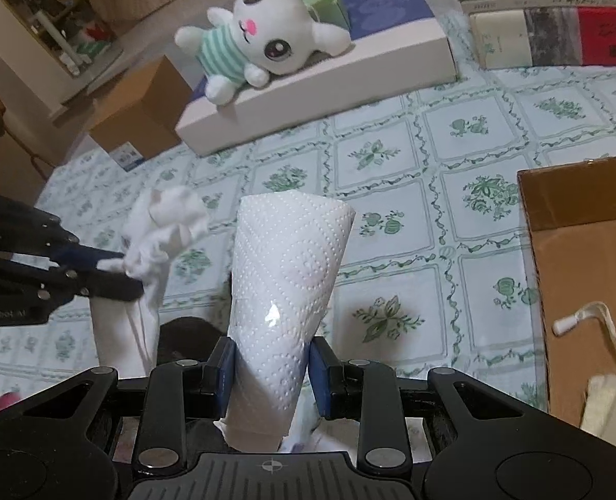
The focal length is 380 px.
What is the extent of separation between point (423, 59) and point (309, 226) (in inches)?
12.36

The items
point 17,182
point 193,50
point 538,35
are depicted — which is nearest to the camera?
point 538,35

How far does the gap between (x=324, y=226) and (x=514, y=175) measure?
0.218 m

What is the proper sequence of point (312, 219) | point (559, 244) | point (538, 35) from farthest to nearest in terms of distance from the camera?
point (538, 35) > point (559, 244) > point (312, 219)

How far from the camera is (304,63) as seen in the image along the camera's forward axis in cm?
41.3

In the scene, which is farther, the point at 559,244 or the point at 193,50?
the point at 193,50

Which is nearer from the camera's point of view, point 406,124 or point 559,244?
point 559,244

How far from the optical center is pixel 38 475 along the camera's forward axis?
1.63 inches

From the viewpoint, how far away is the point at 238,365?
0.131 m

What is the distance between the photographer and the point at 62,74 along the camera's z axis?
4.952ft

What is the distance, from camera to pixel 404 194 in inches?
13.01

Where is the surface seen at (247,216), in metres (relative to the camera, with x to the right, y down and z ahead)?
(-0.026, -0.015, 0.166)

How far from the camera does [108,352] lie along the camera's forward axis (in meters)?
0.215

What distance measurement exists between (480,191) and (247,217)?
8.51 inches

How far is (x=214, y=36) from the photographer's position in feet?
1.327

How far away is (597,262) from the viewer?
218 mm

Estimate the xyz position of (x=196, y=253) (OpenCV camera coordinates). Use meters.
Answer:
(-0.120, 0.003, 0.406)

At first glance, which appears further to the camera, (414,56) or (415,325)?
(414,56)

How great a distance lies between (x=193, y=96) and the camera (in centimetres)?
51.7

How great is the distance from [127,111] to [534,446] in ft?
1.986

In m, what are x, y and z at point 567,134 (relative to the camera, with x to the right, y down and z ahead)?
(0.236, -0.102, 0.282)

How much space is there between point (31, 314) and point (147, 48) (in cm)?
126.9

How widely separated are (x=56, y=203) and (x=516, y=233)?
0.786 metres
